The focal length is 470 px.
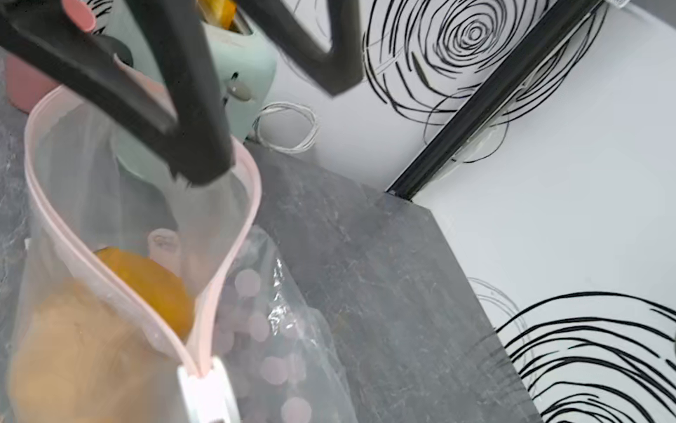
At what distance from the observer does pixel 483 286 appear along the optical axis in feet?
2.514

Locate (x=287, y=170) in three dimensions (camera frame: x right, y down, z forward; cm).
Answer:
(-7.6, -5.5, 66.7)

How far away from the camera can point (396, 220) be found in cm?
76.2

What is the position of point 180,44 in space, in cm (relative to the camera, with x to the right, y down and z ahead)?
(-3.4, -3.4, 9.6)

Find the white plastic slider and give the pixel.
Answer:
(210,397)

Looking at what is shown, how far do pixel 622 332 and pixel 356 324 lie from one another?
30.7 cm

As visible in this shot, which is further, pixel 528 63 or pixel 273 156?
pixel 528 63

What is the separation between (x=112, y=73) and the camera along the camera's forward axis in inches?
4.40

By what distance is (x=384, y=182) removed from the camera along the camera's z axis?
2.917 feet

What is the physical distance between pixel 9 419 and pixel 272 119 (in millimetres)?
508

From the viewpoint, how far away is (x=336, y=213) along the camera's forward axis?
2.200 feet

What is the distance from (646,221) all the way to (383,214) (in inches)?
11.72

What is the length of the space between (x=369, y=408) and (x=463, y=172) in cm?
47.9

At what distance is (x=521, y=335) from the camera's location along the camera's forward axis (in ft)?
2.323

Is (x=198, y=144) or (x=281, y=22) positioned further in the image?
(x=281, y=22)

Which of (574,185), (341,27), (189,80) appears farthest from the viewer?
(574,185)

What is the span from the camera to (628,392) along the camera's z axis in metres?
0.612

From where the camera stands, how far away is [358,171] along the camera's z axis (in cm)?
85.0
